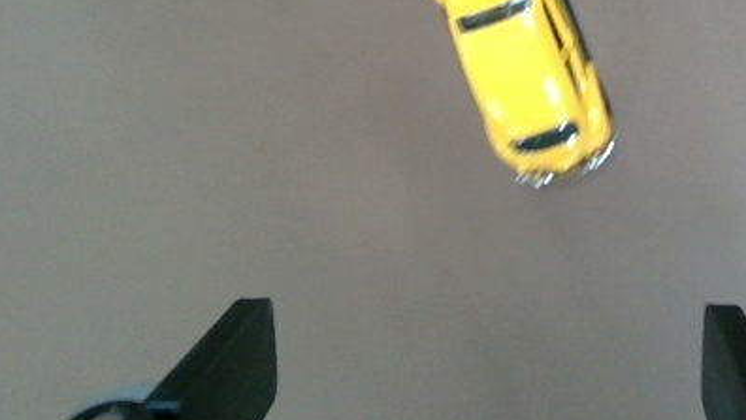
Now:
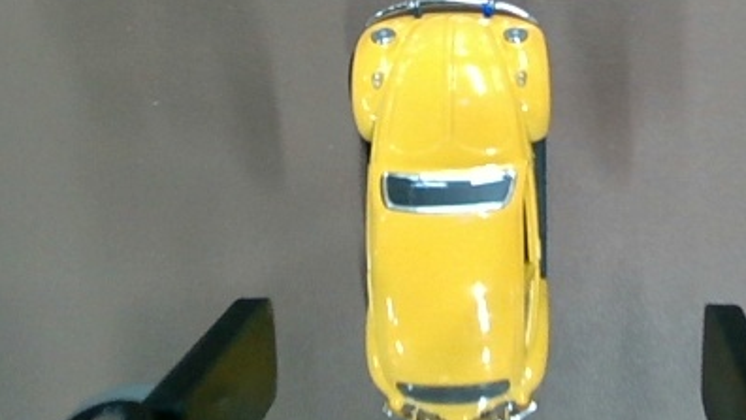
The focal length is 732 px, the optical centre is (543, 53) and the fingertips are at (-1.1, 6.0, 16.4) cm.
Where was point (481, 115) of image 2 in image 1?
out of view
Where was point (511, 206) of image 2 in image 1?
[535, 8]
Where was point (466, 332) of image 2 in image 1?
[535, 94]
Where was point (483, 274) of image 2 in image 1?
[532, 54]
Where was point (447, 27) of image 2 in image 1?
out of view
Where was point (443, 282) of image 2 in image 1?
[511, 67]
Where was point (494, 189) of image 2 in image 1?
[522, 2]
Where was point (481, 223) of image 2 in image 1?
[520, 24]
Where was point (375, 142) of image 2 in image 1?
[447, 5]
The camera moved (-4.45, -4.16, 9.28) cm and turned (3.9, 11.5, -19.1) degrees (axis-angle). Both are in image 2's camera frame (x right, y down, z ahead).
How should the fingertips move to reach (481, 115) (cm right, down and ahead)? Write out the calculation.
In image 1: out of view, so can't triangulate
Estimated depth ≈ 16.7 cm
Right of the camera = (x − centre x) × depth / focal length = (481 − 543) × 16.7 / 732 = -1.4 cm
Down from the camera = (y − centre y) × depth / focal length = (115 − 53) × 16.7 / 732 = 1.4 cm
From the fingertips = (right, down, depth) − fingertips = (-1.4, 1.4, 16.7) − (-1.1, 6.0, 16.4) = (-0.3, -4.6, 0.3) cm
Between the fingers? no
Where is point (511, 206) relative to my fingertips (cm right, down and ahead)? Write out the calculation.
In image 1: (535, 8)
Lens distortion: small
Without the rotation = (535, 8) rotated by (-3.9, -11.5, 19.1) degrees = (396, 32)
Parallax in y = 32 − 206 = -174 px
Pixels from centre = 32 − 53 = -21 px
Depth = (focal length × move down − pixels from centre × move ahead) / parallax = (732 × (-4.16) − (-21) × 9.28) / (-174) = (-3045.12 − (-194.88)) / (-174) = -2850.24 / (-174) = 16.4 cm
Right of the camera = (x − centre x) × depth / focal length = (511 − 543) × 16.4 / 732 = -0.7 cm
Down from the camera = (y − centre y) × depth / focal length = (206 − 53) × 16.4 / 732 = 3.4 cm
From the fingertips = (right, down, depth) − fingertips = (-0.7, 3.4, 16.4) − (-1.1, 6.0, 16.4) = (0.4, -2.6, 0.0) cm
Between the fingers? no
